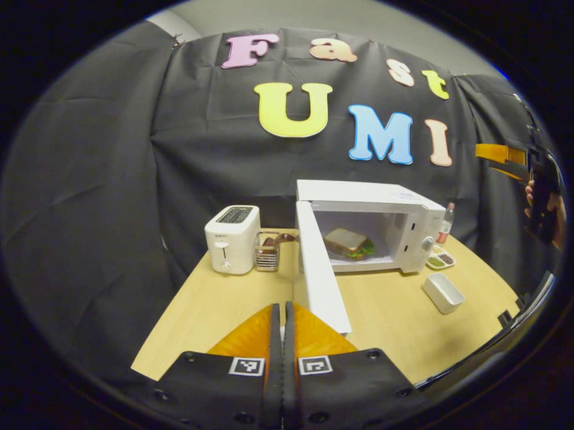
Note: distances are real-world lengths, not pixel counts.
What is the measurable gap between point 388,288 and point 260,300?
379 millimetres

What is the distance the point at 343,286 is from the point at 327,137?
67.8cm

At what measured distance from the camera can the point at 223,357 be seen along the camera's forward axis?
2.35 inches

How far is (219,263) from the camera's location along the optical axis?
0.53 meters

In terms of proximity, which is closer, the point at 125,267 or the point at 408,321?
the point at 408,321

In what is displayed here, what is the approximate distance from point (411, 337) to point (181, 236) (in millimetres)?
1067

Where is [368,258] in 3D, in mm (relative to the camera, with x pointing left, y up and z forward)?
(-277, -164, 589)

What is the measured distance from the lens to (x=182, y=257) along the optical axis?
94.3cm

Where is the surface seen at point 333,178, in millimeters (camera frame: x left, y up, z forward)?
(-211, 189, 834)

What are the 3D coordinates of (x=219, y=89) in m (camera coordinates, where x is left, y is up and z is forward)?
(0.297, 0.654, 0.649)

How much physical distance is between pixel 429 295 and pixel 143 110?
133.7 centimetres

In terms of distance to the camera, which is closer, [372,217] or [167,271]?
[372,217]

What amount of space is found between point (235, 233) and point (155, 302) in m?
0.69

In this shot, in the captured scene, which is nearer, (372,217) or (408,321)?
(408,321)

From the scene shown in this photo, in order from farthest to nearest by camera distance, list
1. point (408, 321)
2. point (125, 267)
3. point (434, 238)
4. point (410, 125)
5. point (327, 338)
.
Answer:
1. point (410, 125)
2. point (125, 267)
3. point (434, 238)
4. point (408, 321)
5. point (327, 338)

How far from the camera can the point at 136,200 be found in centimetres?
61.0

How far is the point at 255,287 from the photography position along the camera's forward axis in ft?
1.65

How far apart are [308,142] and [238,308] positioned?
751 mm

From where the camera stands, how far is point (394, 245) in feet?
1.84

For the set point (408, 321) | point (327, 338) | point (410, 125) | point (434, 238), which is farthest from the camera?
point (410, 125)

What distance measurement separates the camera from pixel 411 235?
502 millimetres

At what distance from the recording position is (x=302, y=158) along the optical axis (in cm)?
79.5

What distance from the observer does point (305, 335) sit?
0.291ft
